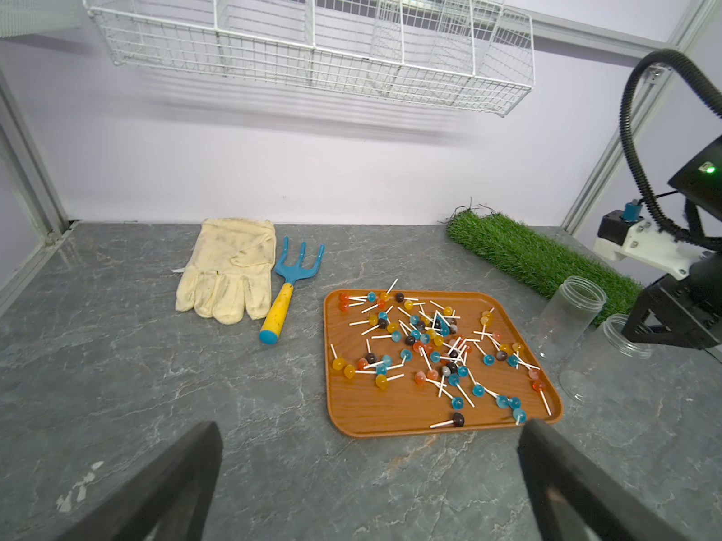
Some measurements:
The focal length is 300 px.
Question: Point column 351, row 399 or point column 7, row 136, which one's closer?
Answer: Point column 351, row 399.

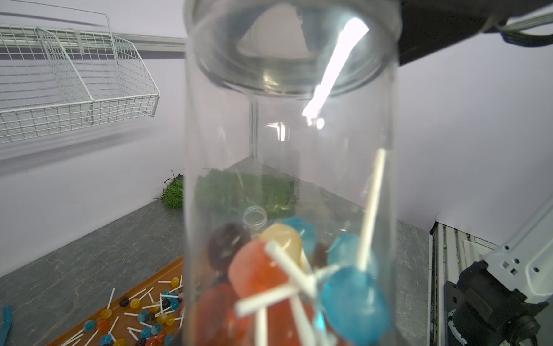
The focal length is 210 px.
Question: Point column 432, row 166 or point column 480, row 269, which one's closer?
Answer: Point column 480, row 269.

